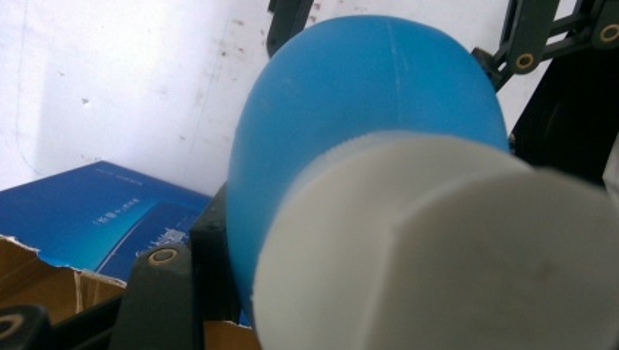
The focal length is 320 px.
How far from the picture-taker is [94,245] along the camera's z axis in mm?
206

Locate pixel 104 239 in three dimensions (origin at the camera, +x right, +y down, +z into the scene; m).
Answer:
(-0.140, 0.044, 0.215)

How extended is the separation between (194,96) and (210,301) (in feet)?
0.863

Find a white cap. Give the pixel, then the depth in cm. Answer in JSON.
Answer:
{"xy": [440, 248], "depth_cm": 5.5}

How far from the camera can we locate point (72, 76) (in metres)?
0.310

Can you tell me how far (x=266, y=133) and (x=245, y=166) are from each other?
11mm

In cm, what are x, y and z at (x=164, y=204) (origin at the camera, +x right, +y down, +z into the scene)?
(-13.3, 2.7, 28.8)

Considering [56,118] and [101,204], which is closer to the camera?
[101,204]

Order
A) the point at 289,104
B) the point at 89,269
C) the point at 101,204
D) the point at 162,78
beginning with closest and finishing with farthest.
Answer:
the point at 289,104 < the point at 89,269 < the point at 101,204 < the point at 162,78

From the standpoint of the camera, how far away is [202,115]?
0.318m

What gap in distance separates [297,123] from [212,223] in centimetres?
4.0

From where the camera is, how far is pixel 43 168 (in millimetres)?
336

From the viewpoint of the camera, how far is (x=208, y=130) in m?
0.322

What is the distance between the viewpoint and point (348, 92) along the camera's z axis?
8.1 cm

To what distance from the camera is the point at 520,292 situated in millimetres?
53

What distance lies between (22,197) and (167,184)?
118 mm

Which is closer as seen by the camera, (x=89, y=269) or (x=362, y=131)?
(x=362, y=131)

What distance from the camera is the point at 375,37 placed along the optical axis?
0.280ft
